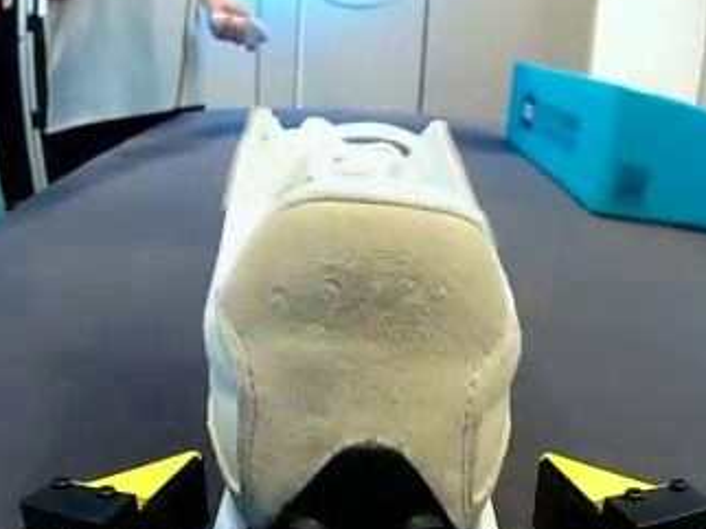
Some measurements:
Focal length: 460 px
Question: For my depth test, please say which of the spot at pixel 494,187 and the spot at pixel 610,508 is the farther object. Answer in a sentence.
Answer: Of the spot at pixel 494,187 and the spot at pixel 610,508, the one farther from the camera is the spot at pixel 494,187.

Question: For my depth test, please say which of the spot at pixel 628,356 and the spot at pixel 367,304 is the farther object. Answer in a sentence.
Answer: Of the spot at pixel 628,356 and the spot at pixel 367,304, the one farther from the camera is the spot at pixel 628,356.

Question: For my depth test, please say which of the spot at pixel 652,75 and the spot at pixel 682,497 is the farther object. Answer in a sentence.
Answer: Of the spot at pixel 652,75 and the spot at pixel 682,497, the one farther from the camera is the spot at pixel 652,75.

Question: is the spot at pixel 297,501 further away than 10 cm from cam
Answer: No.

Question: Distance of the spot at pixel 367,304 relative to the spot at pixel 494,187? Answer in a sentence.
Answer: The straight-line distance between the spot at pixel 494,187 and the spot at pixel 367,304 is 45.9 cm.

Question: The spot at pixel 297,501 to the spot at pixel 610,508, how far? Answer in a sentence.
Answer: The spot at pixel 297,501 and the spot at pixel 610,508 sit about 5.8 cm from each other.

